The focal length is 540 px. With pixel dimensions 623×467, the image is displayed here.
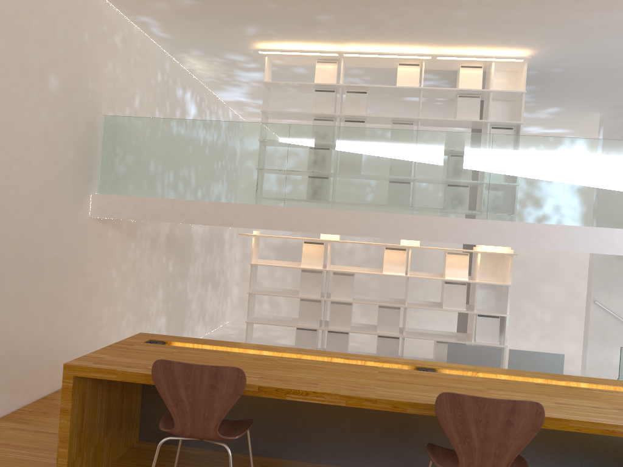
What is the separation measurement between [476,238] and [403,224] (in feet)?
2.10

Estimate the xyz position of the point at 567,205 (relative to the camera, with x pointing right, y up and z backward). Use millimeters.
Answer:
(2217, 240, -4675)

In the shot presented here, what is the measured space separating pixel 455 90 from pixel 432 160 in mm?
1458

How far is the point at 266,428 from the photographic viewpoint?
2950 millimetres

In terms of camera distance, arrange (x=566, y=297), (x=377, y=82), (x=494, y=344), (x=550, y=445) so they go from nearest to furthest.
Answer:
(x=550, y=445)
(x=494, y=344)
(x=377, y=82)
(x=566, y=297)

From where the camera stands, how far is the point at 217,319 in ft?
31.4

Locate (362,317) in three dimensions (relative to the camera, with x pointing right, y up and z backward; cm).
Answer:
(95, -158, -1010)

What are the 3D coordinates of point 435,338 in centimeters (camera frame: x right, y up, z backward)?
(135, -114, -588)

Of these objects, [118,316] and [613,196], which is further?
[118,316]

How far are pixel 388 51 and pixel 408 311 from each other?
538cm

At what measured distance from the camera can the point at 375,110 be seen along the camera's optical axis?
8.85 metres

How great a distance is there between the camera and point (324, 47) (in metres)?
5.98

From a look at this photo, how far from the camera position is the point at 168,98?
6740 mm

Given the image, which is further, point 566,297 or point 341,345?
point 566,297

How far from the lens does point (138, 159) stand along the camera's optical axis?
16.9 ft

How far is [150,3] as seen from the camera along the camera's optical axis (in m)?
5.13

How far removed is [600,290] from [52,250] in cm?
714

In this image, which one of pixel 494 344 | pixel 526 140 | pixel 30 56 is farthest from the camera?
pixel 494 344

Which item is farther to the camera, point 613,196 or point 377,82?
point 377,82

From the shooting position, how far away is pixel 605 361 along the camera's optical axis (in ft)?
25.4

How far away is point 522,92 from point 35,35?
4.64m

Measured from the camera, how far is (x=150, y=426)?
303 centimetres

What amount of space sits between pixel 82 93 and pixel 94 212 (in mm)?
1089
